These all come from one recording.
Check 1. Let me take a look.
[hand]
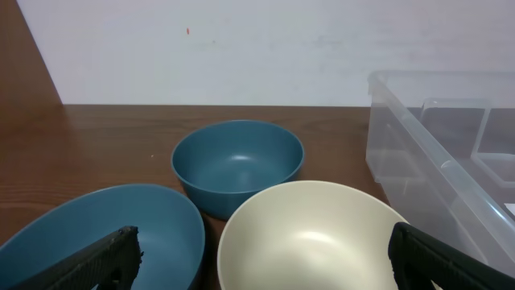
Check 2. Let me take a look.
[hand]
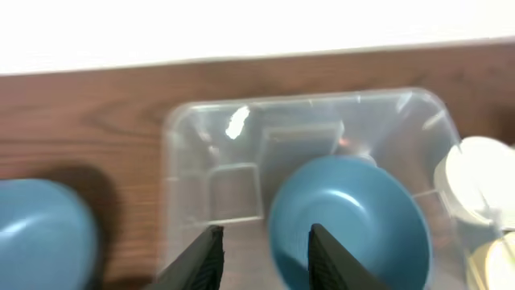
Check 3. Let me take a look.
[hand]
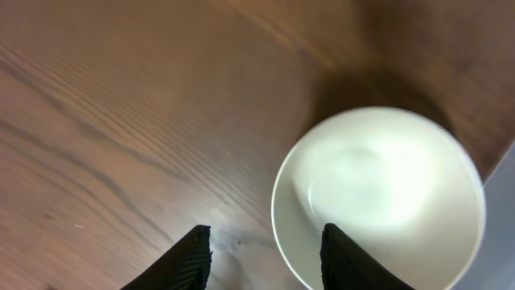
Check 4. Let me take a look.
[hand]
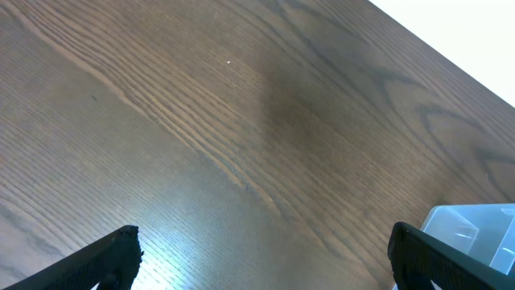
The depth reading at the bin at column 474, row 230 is 343 mm.
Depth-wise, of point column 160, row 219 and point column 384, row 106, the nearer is point column 160, row 219.
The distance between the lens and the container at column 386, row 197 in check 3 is 268 mm.
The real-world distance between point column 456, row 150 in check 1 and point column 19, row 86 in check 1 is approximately 835 mm.
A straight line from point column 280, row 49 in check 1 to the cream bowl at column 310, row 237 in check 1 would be 401 mm long.
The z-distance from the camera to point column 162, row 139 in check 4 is 344 mm.
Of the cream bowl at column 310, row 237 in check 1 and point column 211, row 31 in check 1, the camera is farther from point column 211, row 31 in check 1.
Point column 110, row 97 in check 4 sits 342 mm from the camera.
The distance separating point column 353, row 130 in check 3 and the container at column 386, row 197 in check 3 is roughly 78 mm.
